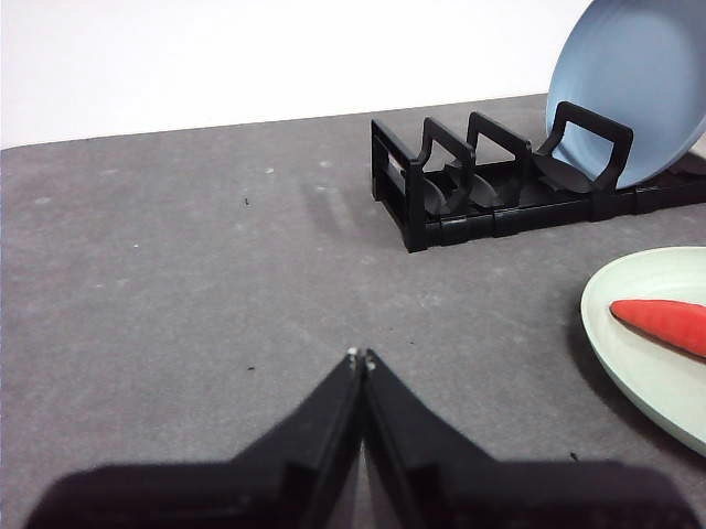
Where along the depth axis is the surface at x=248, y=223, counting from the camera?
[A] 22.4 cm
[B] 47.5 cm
B
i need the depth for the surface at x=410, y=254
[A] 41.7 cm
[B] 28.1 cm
A
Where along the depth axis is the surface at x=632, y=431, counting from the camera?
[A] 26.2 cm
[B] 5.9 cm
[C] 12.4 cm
A
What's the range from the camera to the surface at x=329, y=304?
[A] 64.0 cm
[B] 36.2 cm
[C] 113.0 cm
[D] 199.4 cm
B
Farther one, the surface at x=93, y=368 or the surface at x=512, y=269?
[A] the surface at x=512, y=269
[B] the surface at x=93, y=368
A
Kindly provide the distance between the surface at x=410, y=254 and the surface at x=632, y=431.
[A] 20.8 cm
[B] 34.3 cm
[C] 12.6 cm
A
